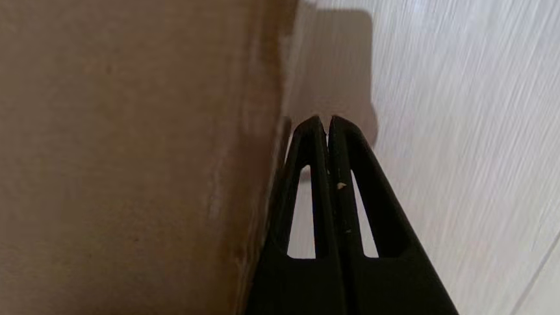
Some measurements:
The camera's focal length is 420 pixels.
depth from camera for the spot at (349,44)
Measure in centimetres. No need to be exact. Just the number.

16

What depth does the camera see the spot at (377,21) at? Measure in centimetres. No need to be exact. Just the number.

15

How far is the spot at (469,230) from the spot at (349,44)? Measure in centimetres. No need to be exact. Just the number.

10

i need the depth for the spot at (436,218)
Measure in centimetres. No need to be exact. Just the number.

19

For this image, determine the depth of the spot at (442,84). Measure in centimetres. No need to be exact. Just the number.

16

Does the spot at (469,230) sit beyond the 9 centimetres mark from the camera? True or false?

true

